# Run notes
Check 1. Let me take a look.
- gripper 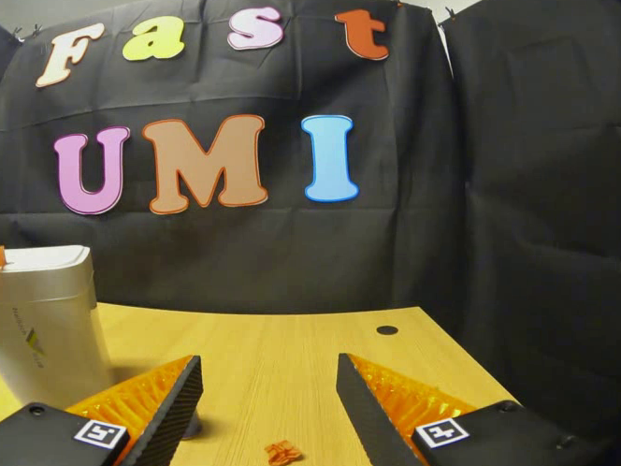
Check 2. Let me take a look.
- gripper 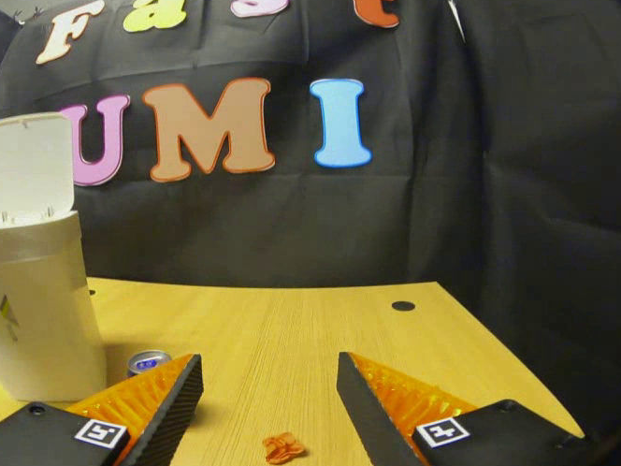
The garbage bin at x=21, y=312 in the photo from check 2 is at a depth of 20.8 centimeters.
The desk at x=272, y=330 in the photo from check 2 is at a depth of 52.3 centimeters.
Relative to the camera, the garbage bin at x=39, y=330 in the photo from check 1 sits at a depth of 24.6 centimeters.
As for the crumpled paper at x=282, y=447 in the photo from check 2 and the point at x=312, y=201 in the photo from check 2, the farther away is the point at x=312, y=201 in the photo from check 2.
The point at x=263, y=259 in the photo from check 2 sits 81.9 centimeters from the camera.
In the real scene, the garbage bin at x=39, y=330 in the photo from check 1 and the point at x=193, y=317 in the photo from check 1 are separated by 50.6 centimeters, point to point.
